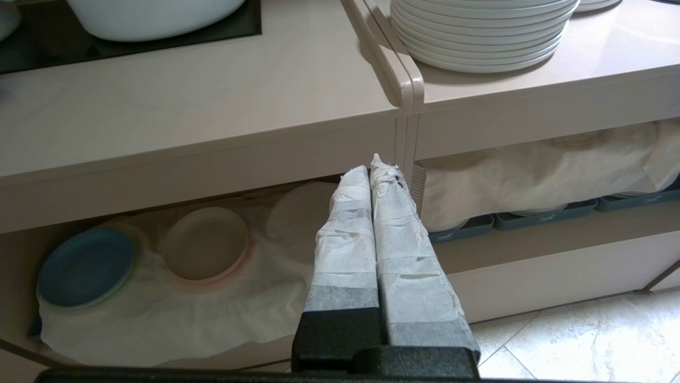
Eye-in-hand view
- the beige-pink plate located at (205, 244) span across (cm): 19.2
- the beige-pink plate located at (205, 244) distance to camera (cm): 80.1
